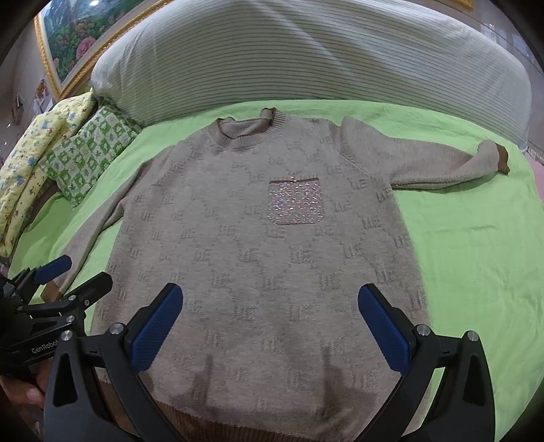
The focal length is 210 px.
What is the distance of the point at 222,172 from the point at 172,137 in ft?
0.840

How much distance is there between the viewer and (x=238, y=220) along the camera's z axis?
249 mm

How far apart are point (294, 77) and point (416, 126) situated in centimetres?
30.4

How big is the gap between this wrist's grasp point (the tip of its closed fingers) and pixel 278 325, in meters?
0.064

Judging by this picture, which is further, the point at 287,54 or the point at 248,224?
the point at 287,54

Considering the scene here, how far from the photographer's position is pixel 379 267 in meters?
0.180

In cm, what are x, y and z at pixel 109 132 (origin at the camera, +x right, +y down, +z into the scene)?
(-50.2, -29.0, 46.3)

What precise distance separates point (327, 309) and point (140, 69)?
691mm

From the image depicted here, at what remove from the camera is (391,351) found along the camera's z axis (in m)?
0.065

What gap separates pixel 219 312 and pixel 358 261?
0.141 meters

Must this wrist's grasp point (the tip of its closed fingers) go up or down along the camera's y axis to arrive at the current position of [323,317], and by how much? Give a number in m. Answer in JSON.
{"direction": "down", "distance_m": 0.043}

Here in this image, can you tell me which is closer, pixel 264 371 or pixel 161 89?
pixel 264 371

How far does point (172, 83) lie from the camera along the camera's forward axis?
422 millimetres

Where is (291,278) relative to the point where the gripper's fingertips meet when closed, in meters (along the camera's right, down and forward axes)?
(0.019, 0.014, 0.063)

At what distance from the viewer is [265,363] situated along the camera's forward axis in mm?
148

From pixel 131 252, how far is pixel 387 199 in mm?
338

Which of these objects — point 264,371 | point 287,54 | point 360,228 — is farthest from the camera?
point 287,54

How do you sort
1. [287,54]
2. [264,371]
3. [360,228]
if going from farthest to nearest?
[287,54], [360,228], [264,371]

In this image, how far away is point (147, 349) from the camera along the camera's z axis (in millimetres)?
64

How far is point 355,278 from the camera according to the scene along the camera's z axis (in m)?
0.178

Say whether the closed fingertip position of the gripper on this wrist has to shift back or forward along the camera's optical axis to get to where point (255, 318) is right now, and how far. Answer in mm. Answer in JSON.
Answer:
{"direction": "forward", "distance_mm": 45}

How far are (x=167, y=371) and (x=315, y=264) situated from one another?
0.600 ft

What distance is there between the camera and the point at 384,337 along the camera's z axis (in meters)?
0.074

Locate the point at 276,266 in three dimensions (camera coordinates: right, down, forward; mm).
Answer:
(6, 40, 203)

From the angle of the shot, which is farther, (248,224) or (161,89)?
(161,89)

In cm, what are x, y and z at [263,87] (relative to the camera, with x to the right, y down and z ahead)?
(-1.6, -33.1, 42.7)

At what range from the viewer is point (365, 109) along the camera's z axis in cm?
39.7
